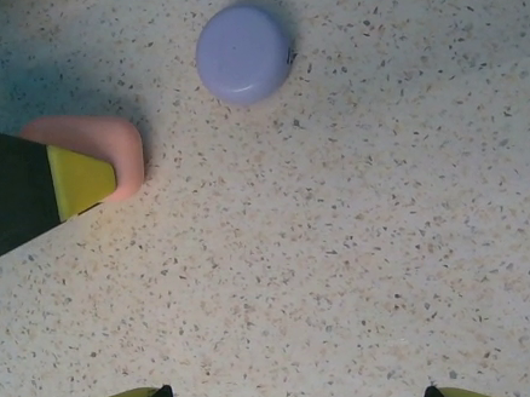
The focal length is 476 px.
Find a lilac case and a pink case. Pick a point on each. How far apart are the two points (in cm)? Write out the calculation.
Lilac case: pixel (246, 53), depth ~ 22.9 cm
Pink case: pixel (125, 147), depth ~ 24.8 cm
Offset in the image plane ~ 7.7 cm
Depth offset = 24.8 - 22.9 = 1.9 cm
Total distance = sqrt(offset in the image plane**2 + depth offset**2) = sqrt(7.7**2 + 1.9**2) = 7.9 cm
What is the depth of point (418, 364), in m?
0.23
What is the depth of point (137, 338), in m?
0.27
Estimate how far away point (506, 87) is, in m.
0.21
